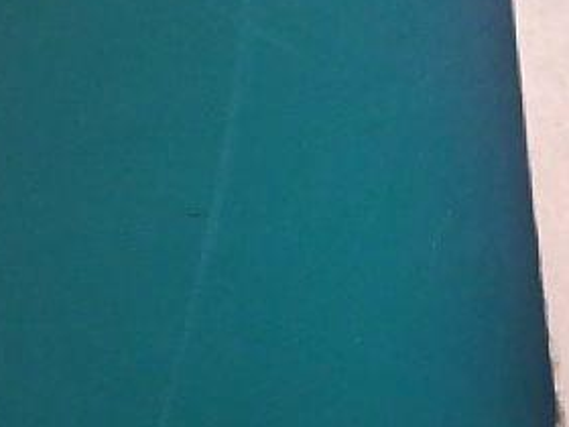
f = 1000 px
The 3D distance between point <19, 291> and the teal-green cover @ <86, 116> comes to 6.1 cm.
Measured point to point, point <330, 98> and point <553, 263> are 9.0 cm apart.
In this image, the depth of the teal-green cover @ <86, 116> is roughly 34.7 cm.
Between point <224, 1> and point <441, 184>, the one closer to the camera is point <441, 184>.
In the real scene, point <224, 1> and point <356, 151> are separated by 7.6 cm, point to point.
